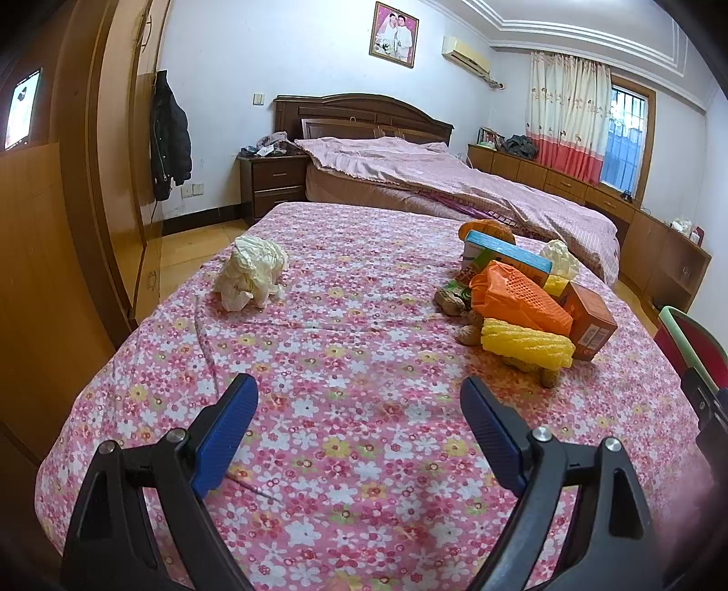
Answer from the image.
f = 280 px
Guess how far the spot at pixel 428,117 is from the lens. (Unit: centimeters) 247.2
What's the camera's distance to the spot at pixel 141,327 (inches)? 6.5
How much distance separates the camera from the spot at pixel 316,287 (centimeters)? 23.4
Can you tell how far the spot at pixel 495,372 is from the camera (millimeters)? 169
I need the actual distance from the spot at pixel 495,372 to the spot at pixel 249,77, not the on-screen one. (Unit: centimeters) 226.2
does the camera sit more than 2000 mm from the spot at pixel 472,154 yes
